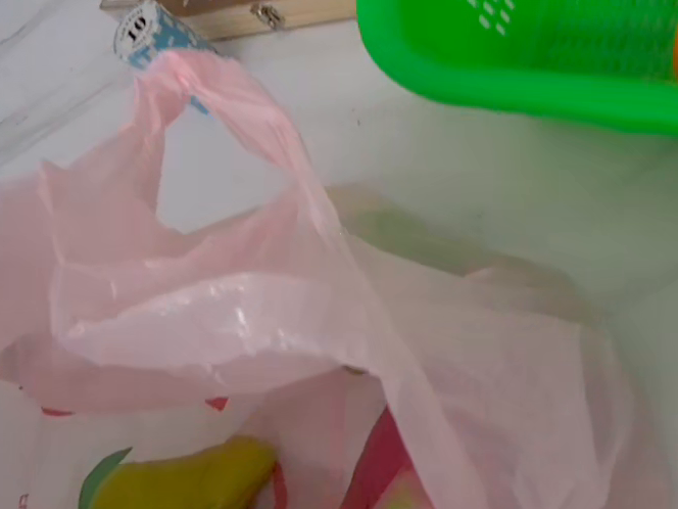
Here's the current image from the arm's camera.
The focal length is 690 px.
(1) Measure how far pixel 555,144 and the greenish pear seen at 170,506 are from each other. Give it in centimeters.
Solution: 23.9
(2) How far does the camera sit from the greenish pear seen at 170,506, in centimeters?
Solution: 33.3
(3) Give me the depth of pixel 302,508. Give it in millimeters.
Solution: 350
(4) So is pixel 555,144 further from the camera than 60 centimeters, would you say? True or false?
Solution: False.
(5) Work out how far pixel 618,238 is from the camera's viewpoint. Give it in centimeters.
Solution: 29.0
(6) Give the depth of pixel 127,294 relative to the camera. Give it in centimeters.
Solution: 18.9
